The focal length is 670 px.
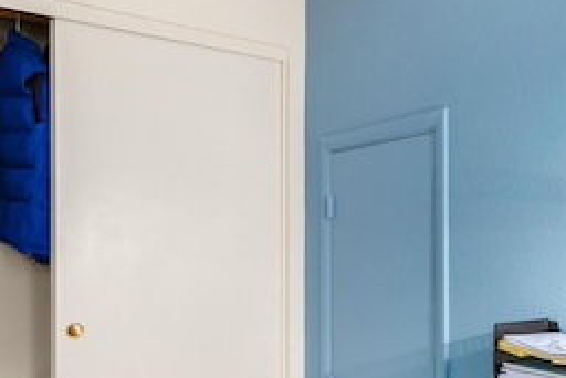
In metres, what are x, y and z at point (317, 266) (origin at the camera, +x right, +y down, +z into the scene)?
(0.16, 0.34, 2.91)

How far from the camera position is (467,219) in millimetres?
2151

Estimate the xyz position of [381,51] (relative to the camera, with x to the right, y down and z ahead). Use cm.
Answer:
(38, -52, 259)

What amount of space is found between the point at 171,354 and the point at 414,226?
3.64 ft

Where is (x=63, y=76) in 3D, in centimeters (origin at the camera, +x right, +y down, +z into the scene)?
(-78, -40, 258)

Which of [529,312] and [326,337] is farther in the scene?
[326,337]

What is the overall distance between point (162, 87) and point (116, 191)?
0.46m

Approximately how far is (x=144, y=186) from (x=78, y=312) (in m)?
0.54

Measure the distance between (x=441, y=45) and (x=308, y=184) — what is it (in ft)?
3.14

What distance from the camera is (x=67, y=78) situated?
2585mm

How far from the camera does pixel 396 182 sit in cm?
247

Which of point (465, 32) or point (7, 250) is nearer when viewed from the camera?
point (465, 32)

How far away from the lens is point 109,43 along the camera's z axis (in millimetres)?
2681

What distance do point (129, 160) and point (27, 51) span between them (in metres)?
0.56

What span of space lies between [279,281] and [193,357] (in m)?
0.50

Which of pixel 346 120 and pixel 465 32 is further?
pixel 346 120

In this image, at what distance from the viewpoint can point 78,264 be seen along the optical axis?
255cm

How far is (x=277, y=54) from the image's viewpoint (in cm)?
304

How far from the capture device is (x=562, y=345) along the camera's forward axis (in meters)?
1.51

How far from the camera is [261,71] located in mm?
3009

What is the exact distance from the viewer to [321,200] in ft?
9.48
